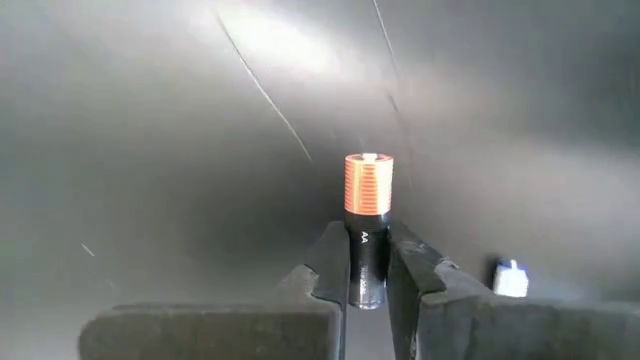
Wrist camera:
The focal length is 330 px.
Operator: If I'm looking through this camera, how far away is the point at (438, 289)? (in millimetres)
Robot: 64 millimetres
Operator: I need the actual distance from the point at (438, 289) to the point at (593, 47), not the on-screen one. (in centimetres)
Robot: 14.6 centimetres
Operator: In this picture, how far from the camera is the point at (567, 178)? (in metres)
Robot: 0.145 metres
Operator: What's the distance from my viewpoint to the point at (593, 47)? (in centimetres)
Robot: 14.1 centimetres
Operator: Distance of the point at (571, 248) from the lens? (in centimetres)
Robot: 14.8 centimetres
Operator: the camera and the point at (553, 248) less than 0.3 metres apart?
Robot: yes
